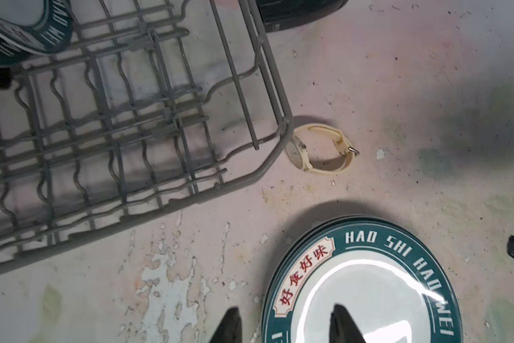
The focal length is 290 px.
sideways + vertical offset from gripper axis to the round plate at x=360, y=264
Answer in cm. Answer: 6.9 cm to the right, 12.8 cm down
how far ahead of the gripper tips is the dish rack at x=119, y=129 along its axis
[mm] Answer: 172 mm
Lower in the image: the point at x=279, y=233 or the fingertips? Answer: The fingertips
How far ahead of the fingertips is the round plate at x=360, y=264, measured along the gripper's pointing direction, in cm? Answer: 13.3 cm
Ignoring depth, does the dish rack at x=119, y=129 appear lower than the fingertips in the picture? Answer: No
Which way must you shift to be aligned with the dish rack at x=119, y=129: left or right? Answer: Left
